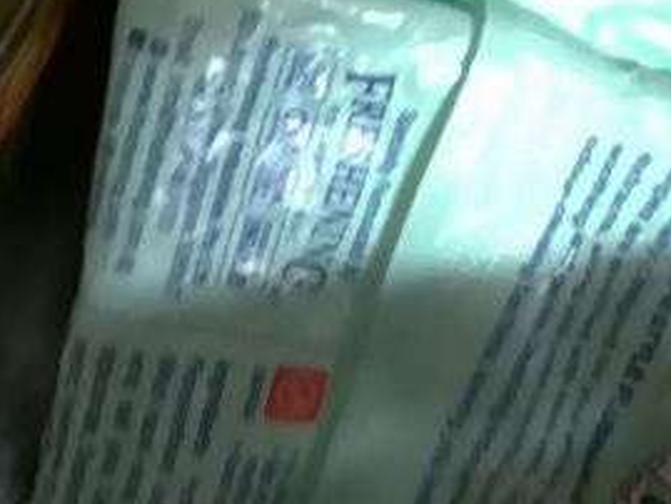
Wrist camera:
[request] Report the depth value at the spot at column 612, row 410. Report lengths in metres. Roughly is fine. Answer in JSON.
[reply] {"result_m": 0.09}
[request] How distant is the spot at column 445, row 387 from the spot at column 230, row 335? Report lengths in metres. Roughly is fine. Answer in JSON.
[reply] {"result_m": 0.02}
[request] what depth is the spot at column 445, row 387 at
Report lengths in metres. Roughly is fine. Answer in JSON.
[reply] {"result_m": 0.09}
[request] Checking: how far is the spot at column 160, row 218 from my camera right now? Report lengths in metres. Roughly is fine. Answer in JSON.
[reply] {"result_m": 0.07}
[request] The spot at column 130, row 320 and the spot at column 602, row 155: distance? Report lengths in metres. Roughly is fine. Answer in JSON.
[reply] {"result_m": 0.05}
[request] Camera distance of the spot at column 313, row 183? Report lengths in metres. Roughly is fine. Answer in JSON.
[reply] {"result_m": 0.08}
